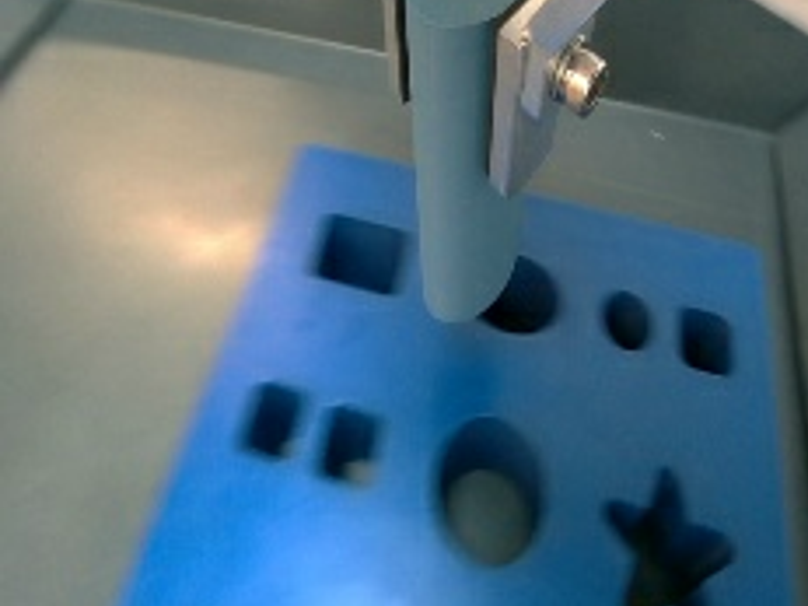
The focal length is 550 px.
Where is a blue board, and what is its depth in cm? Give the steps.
Location: (620, 383)
Edges: (197, 411), (774, 411)
Apparent size = 774 − 197 = 577 px
Actual size ≈ 23.6 cm
Depth = focal length × actual size / apparent size = 550 × 23.6 / 577 = 22.5 cm
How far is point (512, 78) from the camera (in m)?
0.116
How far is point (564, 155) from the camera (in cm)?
35.1
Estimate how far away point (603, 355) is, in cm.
23.2
